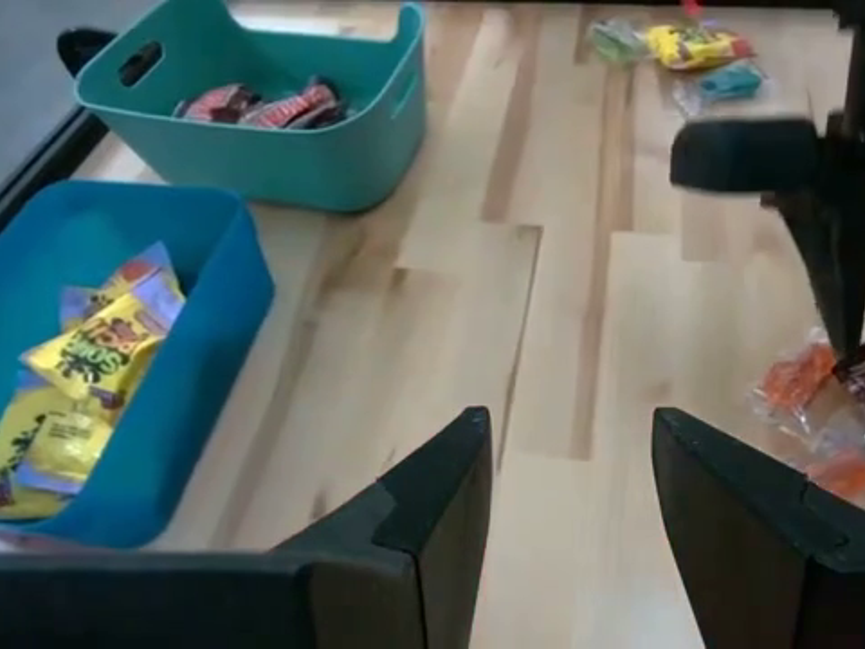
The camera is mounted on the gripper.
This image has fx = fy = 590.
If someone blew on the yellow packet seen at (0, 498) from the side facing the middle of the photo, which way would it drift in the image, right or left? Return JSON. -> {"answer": "left"}
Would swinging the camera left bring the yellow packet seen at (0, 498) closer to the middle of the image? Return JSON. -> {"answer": "yes"}
